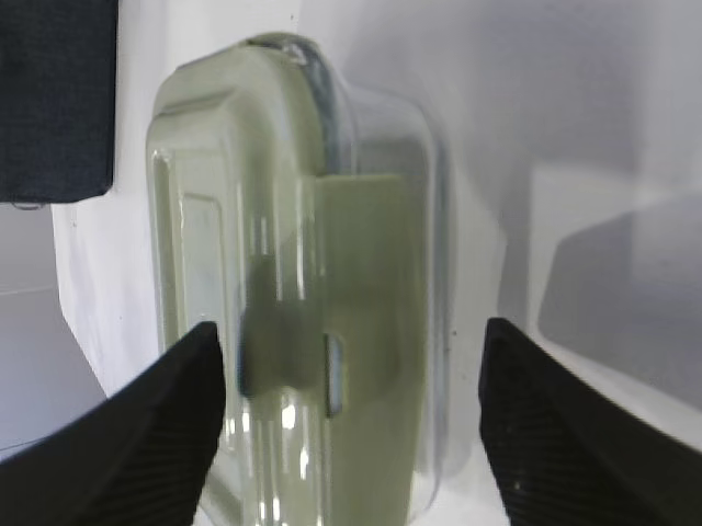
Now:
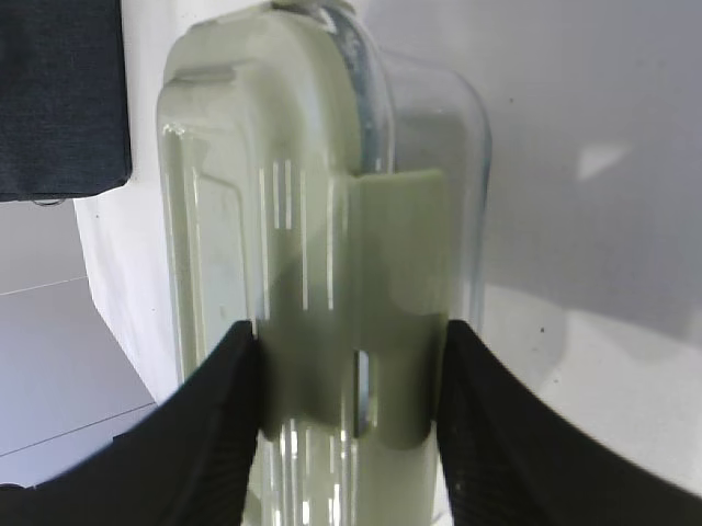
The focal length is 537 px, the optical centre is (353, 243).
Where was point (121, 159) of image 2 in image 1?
[103, 170]
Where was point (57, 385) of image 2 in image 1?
[15, 394]
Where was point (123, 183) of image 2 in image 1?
[103, 193]
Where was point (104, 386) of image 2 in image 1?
[64, 399]
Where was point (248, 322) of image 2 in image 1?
moved
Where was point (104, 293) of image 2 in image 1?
[74, 301]
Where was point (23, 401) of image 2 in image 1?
out of view
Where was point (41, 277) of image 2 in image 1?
[9, 284]
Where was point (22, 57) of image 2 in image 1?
[18, 68]
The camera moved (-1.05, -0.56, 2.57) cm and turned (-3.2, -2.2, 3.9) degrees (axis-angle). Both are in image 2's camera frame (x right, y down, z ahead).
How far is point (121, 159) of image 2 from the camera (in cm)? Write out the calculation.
Same point in image 1: (103, 170)
Lens distortion: small
With the camera's turn undone = (103, 170) rotated by (3.2, 2.2, -3.9) degrees = (120, 157)
Parallax in y = 157 - 159 = -2 px, too small to triangulate
Estimated depth ≈ 45.6 cm
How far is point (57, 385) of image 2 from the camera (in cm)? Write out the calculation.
Same point in image 1: (15, 394)
Lens distortion: small
With the camera's turn undone = (15, 394) rotated by (3.2, 2.2, -3.9) degrees = (57, 380)
Parallax in y = 380 - 385 = -5 px, too small to triangulate
Estimated depth ≈ 139.5 cm
